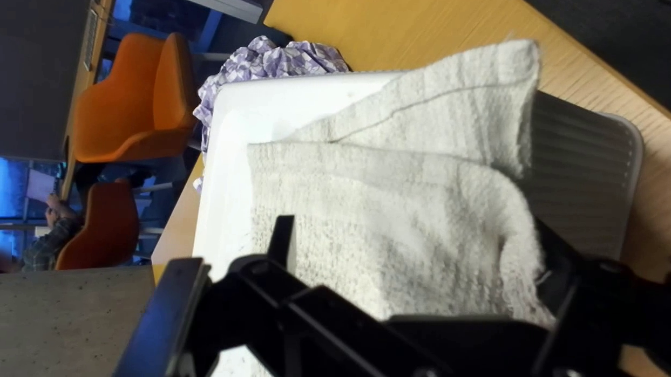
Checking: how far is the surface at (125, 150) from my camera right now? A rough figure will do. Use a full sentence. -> The distance from the camera to the surface at (125, 150) is 74 in.
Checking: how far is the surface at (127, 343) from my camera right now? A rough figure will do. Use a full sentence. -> The distance from the camera to the surface at (127, 343) is 33 in.
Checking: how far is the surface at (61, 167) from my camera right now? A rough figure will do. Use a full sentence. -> The distance from the camera to the surface at (61, 167) is 111 in.
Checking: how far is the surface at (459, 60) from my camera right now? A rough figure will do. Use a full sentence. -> The distance from the camera to the surface at (459, 60) is 6 in.
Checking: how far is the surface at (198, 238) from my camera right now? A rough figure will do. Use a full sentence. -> The distance from the camera to the surface at (198, 238) is 14 in.
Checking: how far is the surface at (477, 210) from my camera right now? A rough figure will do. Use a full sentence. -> The distance from the camera to the surface at (477, 210) is 6 in.
